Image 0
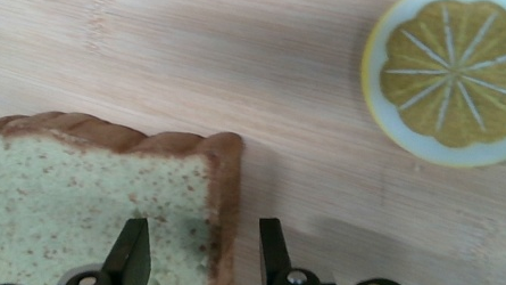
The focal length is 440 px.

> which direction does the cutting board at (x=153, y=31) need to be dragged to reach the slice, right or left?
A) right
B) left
B)
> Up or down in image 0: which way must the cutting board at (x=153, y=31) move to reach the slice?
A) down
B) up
A)
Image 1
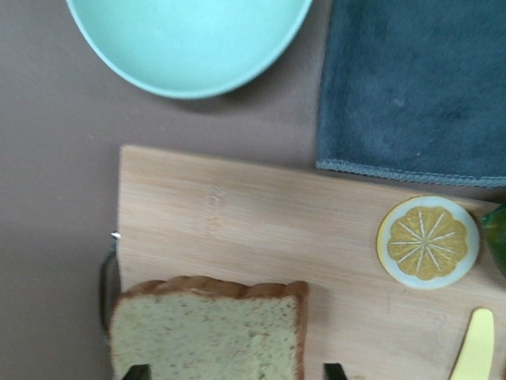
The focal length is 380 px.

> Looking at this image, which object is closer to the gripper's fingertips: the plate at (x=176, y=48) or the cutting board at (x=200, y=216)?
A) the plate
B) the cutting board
B)
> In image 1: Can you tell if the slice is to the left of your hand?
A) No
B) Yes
B)
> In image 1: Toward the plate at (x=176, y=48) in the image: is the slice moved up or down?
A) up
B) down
A)
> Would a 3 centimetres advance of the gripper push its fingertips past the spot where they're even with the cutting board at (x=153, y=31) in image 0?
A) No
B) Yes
B)
